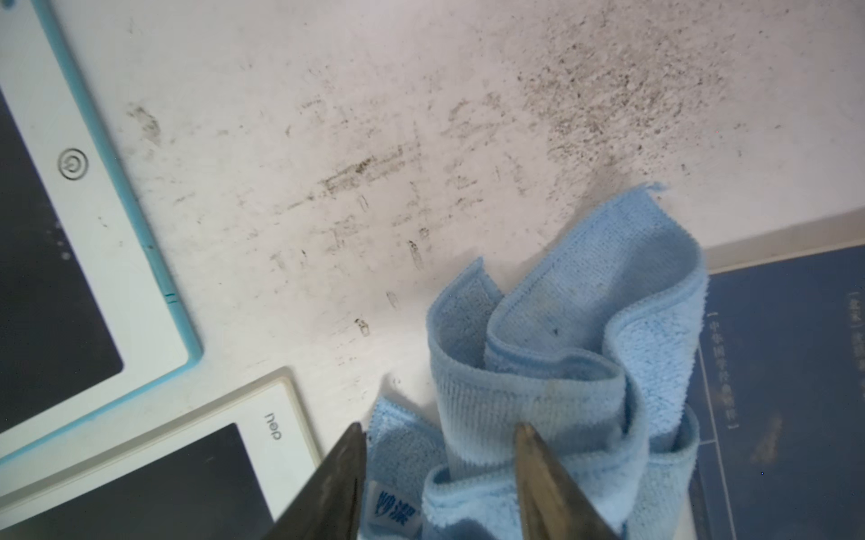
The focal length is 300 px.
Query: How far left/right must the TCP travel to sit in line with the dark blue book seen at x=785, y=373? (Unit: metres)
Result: From here, 0.155 metres to the right.
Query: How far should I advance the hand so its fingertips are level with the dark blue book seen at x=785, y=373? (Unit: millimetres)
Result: About 39 millimetres.
